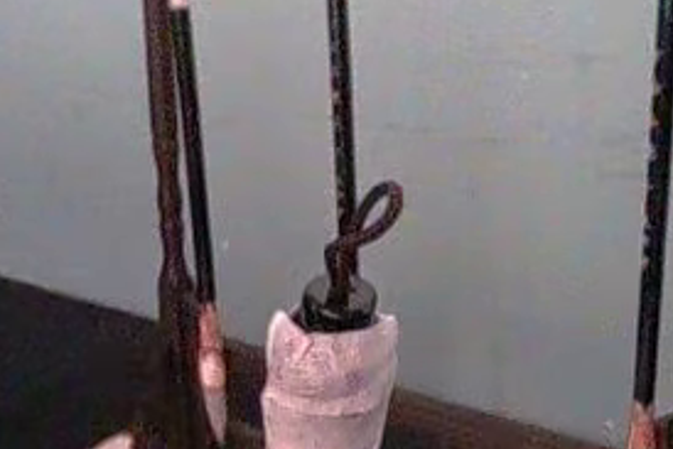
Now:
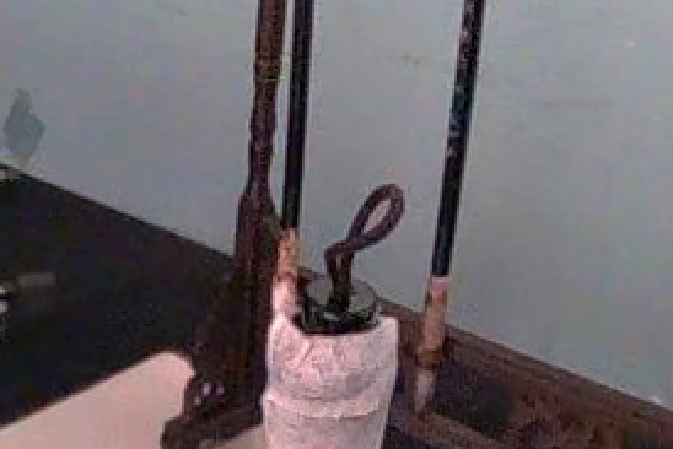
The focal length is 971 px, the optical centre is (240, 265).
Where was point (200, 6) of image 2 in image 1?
[121, 88]
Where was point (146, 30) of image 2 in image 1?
[74, 117]
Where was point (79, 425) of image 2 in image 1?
out of view
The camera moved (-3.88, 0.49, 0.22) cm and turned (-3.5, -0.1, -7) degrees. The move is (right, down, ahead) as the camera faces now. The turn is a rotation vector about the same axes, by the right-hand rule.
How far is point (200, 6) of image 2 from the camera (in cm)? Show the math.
Same point in image 1: (121, 88)
Lens distortion: small
With the camera's turn undone = (121, 88) rotated by (3.5, 0.1, 7) degrees = (148, 13)
Disparity in x = 148 − 200 = -52 px
Pixels from centre = 148 − 240 = -92 px
Depth = (focal length × move right − pixels from centre × move ahead) ÷ disparity = (971 × (-3.88) − (-92) × 0.22) ÷ (-52) = (-3767.48 − (-20.24)) ÷ (-52) = -3747.24 ÷ (-52) = 72.1 cm
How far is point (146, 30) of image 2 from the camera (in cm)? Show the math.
Same point in image 1: (74, 117)
Lens distortion: small
With the camera's turn undone = (74, 117) rotated by (3.5, 0.1, 7) degrees = (97, 36)
Disparity in x = 97 − 146 = -49 px
Pixels from centre = 97 − 240 = -143 px
Depth = (focal length × move right − pixels from centre × move ahead) ÷ disparity = (971 × (-3.88) − (-143) × 0.22) ÷ (-49) = (-3767.48 − (-31.46)) ÷ (-49) = -3736.02 ÷ (-49) = 76.2 cm
